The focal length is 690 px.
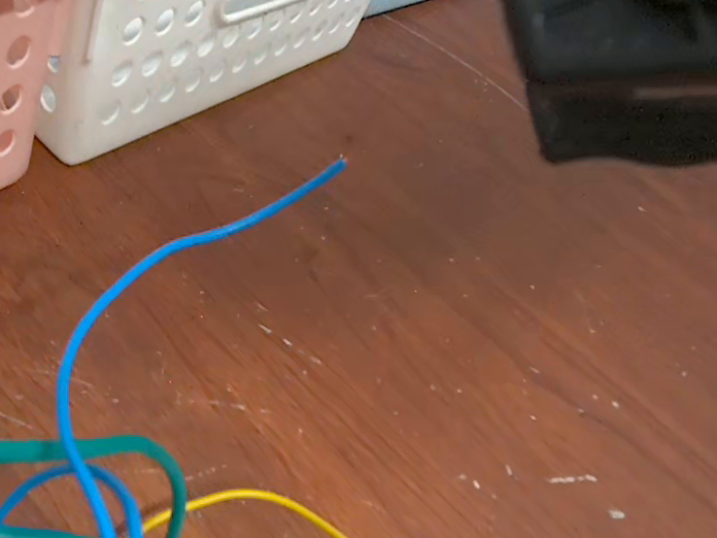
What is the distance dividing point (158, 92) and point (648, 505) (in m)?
0.208

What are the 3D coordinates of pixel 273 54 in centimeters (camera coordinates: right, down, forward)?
(-3.8, -8.7, 30.8)

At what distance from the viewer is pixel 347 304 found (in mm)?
253

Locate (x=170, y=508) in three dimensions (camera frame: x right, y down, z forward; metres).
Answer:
(-0.046, 0.055, 0.164)

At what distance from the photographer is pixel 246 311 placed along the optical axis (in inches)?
9.01

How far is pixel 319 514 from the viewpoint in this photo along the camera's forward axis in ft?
0.637

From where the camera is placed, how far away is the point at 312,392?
0.221 m

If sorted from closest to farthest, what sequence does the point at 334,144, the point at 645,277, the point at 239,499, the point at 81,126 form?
the point at 239,499, the point at 81,126, the point at 334,144, the point at 645,277

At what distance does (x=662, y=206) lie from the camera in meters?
0.400

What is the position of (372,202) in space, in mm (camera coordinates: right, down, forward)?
(3, -25, 299)

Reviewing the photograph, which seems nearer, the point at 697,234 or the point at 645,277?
the point at 645,277

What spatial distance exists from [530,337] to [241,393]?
124mm

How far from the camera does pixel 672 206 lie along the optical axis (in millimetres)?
404

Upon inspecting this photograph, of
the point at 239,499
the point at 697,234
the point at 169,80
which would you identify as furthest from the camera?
the point at 697,234

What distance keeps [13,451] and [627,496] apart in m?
0.195

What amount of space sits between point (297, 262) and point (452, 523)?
0.311 ft

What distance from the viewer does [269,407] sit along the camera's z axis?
20.9 cm

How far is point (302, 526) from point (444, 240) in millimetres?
145

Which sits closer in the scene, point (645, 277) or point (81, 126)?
point (81, 126)

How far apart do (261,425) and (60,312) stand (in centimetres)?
6.8

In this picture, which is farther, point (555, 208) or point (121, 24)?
point (555, 208)

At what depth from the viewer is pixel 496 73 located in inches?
16.74

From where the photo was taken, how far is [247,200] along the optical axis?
0.265 m
